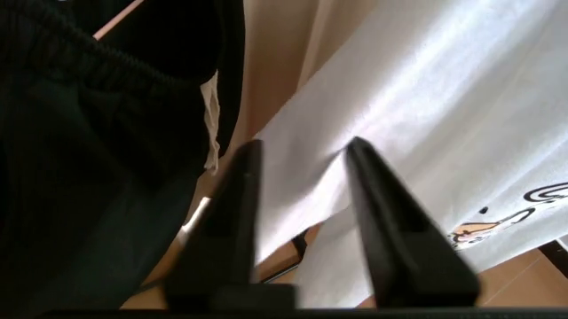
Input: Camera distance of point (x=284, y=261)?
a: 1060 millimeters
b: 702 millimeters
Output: a
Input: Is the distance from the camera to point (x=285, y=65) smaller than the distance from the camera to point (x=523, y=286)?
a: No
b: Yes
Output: b
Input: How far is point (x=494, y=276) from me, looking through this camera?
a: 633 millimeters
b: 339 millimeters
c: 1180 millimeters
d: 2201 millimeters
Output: c
